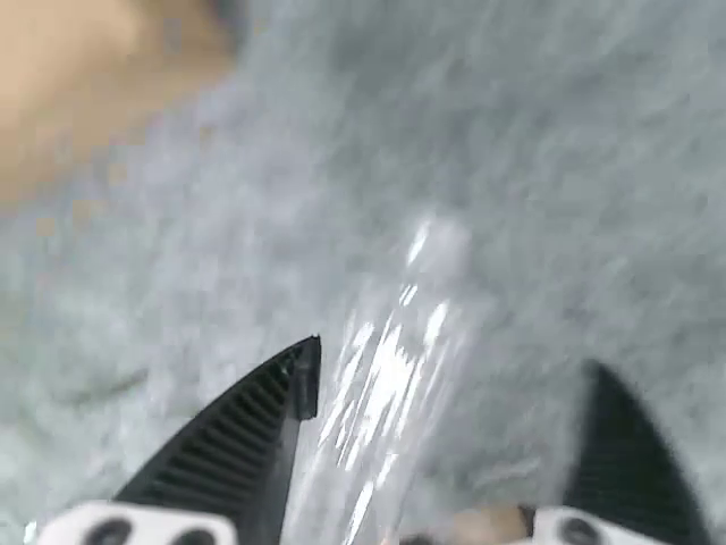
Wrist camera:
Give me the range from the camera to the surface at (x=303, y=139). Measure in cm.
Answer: 15.8 cm.
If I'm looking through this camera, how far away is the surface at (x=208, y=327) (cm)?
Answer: 18.3 cm.
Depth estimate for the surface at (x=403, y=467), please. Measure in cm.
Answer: 19.6 cm.
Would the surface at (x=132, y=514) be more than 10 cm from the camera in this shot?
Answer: No.
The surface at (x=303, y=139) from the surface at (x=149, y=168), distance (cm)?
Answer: 5.2 cm.
